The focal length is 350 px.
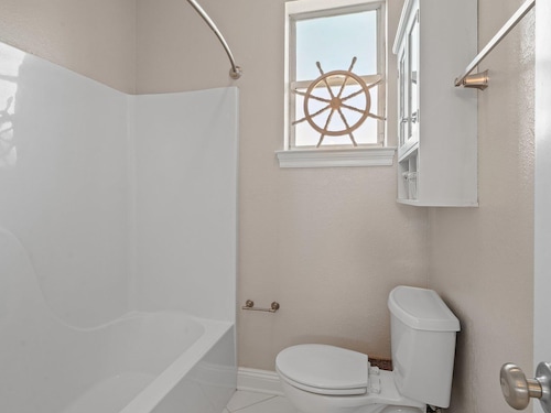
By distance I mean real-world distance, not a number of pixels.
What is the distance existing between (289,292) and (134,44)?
1881 millimetres

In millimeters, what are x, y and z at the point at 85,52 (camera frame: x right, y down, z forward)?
(-1050, -852, 1891)

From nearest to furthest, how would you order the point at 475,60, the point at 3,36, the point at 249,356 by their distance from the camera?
the point at 475,60 < the point at 3,36 < the point at 249,356

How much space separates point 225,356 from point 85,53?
6.08 feet

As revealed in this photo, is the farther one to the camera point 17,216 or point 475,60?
point 17,216

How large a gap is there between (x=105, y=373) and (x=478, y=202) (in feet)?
6.59

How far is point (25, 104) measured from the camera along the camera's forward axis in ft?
4.92

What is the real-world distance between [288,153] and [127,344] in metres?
1.49

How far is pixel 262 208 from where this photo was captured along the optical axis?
2095mm

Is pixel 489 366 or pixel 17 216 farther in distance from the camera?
pixel 17 216

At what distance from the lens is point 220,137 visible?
2.10m

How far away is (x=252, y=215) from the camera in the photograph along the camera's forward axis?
2111 millimetres

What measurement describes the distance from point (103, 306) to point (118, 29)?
1683 millimetres

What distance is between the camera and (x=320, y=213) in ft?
6.64

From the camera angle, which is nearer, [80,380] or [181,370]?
[181,370]

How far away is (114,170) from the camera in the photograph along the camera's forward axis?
2093 millimetres

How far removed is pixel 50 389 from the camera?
63.1 inches

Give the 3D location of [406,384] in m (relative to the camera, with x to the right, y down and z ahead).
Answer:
(0.51, 0.69, 1.41)

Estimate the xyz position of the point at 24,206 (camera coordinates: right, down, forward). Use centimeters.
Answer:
(-110, 0, 150)

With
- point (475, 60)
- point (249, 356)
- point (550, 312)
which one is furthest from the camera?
point (249, 356)

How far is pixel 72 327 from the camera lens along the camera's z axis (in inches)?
69.1

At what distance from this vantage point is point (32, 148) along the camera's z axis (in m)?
1.54

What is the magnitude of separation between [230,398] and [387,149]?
164 centimetres
